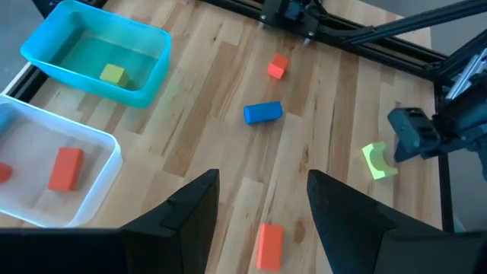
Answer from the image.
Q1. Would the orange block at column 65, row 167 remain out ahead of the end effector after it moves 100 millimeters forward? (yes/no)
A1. Yes

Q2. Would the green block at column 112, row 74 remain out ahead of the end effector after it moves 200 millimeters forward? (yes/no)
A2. Yes

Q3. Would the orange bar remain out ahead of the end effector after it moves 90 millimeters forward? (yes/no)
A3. Yes

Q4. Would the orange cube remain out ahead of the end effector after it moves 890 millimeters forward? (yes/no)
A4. No

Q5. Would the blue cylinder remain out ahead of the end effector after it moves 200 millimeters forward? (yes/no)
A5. Yes

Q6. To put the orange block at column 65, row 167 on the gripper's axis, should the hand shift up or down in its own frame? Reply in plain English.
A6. To aim directly at the orange block at column 65, row 167, the end effector must shift, in its own frame, down.

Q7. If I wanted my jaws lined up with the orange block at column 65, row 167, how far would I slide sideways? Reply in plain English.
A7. The horizontal offset in the image from the tool tip to the orange block at column 65, row 167 is 263 millimeters left.

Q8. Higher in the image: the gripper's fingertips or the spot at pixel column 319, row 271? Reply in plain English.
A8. The gripper's fingertips are higher in the image.

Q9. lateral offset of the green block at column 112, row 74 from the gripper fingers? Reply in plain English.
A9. To line the gripper up with the green block at column 112, row 74, it needs to move 224 millimeters left.

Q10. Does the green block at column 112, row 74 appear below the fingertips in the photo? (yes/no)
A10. No.

